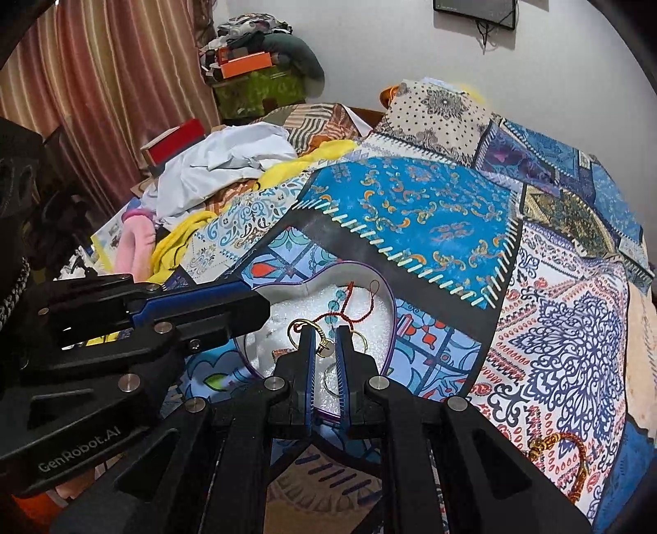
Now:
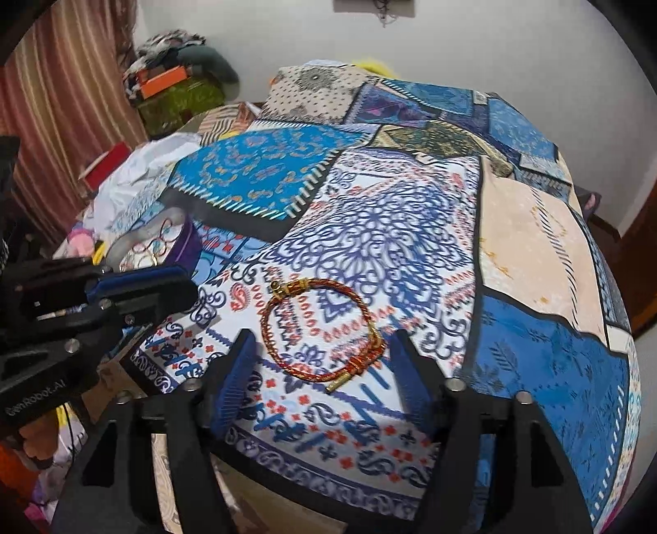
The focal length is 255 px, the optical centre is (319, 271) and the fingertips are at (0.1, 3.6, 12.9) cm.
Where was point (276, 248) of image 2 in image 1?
[534, 381]
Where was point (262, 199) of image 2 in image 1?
[454, 269]
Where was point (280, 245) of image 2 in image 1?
[535, 376]
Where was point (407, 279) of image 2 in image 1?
[602, 413]
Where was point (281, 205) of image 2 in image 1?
[477, 285]
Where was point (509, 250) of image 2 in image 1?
[634, 371]
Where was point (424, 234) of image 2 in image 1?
[611, 366]
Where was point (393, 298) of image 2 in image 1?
[595, 432]
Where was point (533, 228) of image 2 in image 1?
[642, 342]
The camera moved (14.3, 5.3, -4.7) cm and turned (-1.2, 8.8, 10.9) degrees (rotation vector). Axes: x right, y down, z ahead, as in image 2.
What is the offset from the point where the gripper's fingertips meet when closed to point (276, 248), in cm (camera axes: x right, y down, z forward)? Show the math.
Match in image 1: (534, 381)
Lens distortion: too large to triangulate
Depth ≈ 16.1 cm
Right of the camera = (x - centre x) × depth / focal length = (276 - 319) × 16.1 / 255 = -2.7 cm
Down from the camera = (y - centre y) × depth / focal length = (248 - 271) × 16.1 / 255 = -1.5 cm
From the fingertips = (right, down, depth) - fingertips = (-2.7, -1.5, 16.1) - (0.1, 3.6, 12.9) = (-2.8, -5.1, 3.2) cm
Between the fingers? no
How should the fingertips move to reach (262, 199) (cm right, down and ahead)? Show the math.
Match in image 1: (454, 269)
Lens distortion: too large to triangulate
Depth ≈ 25.8 cm
Right of the camera ≈ -6.1 cm
Down from the camera ≈ -7.7 cm
From the fingertips = (right, down, depth) - fingertips = (-6.1, -7.7, 25.8) - (0.1, 3.6, 12.9) = (-6.2, -11.3, 12.9) cm
Between the fingers? no
